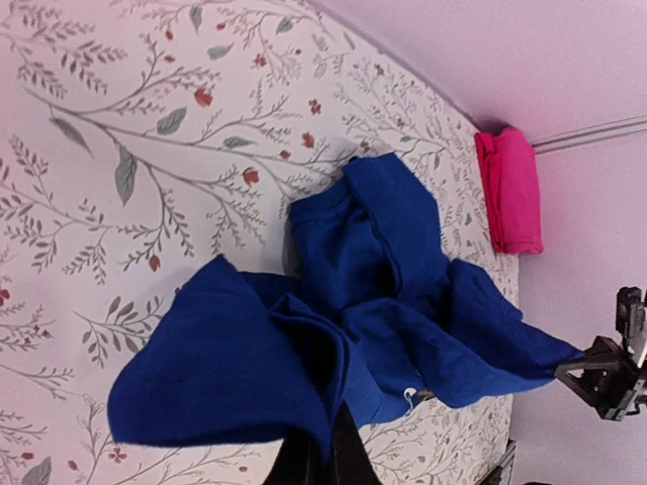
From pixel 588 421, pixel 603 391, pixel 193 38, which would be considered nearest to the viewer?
pixel 193 38

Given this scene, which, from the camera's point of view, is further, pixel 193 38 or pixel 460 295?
pixel 460 295

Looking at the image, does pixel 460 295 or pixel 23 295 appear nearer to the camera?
pixel 23 295

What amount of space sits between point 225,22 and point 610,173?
0.81m

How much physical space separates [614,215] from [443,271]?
0.54 meters

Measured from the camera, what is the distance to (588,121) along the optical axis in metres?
0.57

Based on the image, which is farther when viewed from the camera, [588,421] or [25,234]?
[588,421]

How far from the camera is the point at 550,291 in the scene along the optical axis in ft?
2.22

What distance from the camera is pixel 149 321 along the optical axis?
0.20 metres

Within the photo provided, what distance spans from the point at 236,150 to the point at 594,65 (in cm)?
57.8

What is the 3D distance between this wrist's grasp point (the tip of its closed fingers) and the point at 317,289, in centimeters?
16.7

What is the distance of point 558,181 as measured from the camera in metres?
0.69

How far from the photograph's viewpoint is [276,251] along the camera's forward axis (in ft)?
0.90

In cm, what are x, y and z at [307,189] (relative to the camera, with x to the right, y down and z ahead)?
(-1.1, -4.3, 30.3)

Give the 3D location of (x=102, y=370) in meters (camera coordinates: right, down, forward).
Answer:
(-0.137, 0.083, 0.176)

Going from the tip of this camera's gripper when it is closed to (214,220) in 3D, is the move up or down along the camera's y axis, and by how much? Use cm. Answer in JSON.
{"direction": "up", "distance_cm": 6.4}

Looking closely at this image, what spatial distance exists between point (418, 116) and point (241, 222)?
12.56 inches

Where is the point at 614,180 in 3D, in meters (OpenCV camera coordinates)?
(0.665, -0.130, 0.577)

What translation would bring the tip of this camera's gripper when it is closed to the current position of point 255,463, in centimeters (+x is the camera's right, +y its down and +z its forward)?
(-5.3, 13.1, 14.2)

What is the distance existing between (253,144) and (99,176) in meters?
0.12

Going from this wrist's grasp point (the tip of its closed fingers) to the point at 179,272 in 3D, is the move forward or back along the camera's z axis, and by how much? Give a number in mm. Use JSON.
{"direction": "forward", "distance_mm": 126}

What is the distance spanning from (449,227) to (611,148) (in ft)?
1.75

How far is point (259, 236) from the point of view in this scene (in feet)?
0.87

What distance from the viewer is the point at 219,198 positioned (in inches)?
9.69

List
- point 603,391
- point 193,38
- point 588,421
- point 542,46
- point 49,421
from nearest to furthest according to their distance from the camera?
point 49,421 < point 193,38 < point 603,391 < point 542,46 < point 588,421

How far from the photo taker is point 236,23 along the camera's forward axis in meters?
0.27

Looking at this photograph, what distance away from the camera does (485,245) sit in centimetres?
56.3
